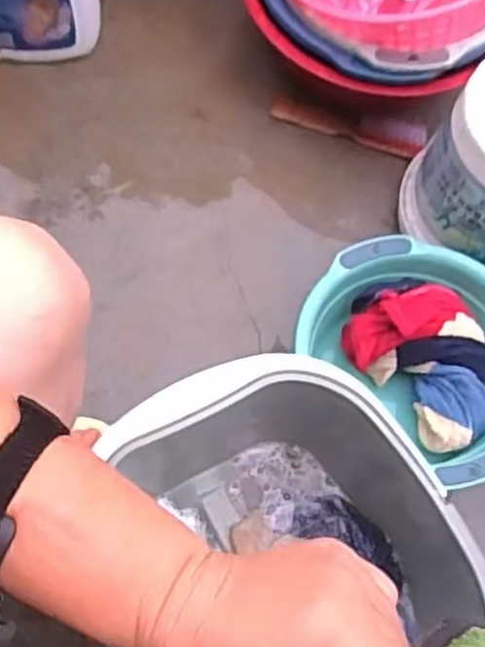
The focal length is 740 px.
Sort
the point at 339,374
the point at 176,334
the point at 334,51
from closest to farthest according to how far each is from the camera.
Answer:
1. the point at 339,374
2. the point at 176,334
3. the point at 334,51

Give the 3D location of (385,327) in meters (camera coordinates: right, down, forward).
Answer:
(0.157, 0.007, 0.830)

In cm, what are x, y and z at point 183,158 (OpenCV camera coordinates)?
(-7.8, -21.1, 100.2)

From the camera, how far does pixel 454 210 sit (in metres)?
0.872

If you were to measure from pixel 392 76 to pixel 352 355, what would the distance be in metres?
0.341

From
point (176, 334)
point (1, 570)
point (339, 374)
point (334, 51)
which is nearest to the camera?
point (1, 570)

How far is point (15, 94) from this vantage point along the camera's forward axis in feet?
3.430

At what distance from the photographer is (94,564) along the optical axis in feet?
0.942

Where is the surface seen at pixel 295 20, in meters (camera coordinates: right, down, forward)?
(0.062, -0.360, 0.960)

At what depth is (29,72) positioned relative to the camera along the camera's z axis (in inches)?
41.31

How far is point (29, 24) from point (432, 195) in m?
0.554

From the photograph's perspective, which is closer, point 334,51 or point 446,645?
point 446,645

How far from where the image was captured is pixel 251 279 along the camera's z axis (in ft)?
3.181

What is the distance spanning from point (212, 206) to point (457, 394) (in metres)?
0.395

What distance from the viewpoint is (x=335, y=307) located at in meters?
0.858

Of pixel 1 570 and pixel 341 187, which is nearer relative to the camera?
pixel 1 570

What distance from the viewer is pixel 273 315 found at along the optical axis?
990 millimetres

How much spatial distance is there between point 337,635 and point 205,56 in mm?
924

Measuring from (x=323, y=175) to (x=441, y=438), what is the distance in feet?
1.285

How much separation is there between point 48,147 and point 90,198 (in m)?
0.093

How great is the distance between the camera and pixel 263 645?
0.263 m

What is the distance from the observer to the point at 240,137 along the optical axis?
102.8 cm
